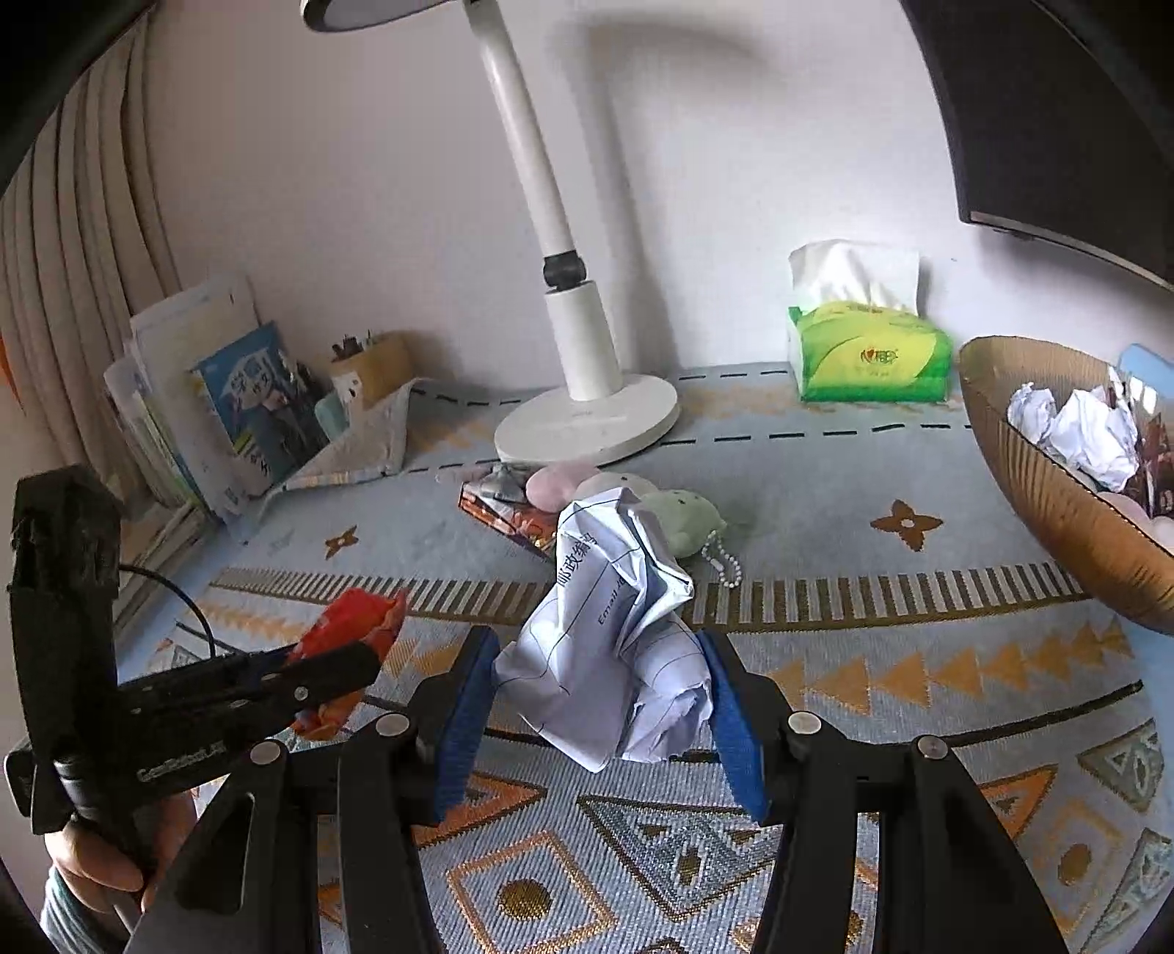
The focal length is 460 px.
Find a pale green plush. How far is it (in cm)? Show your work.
Location: (687, 518)
Edges: (670, 491), (703, 545)
Size in pixels = √((703 - 670)² + (545 - 491)²) = 63 px
True size ≈ 3.1 cm
Depth = focal length × true size / size in pixels = 460 × 3.1 / 63 = 22.6 cm
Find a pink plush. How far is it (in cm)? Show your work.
Location: (552, 488)
Edges: (534, 507), (576, 461)
Size in pixels = √((576 - 534)² + (507 - 461)²) = 62 px
True size ≈ 3.5 cm
Depth = focal length × true size / size in pixels = 460 × 3.5 / 62 = 26.0 cm
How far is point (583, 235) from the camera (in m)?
0.364
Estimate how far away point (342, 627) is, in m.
0.162
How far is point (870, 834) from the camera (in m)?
0.099
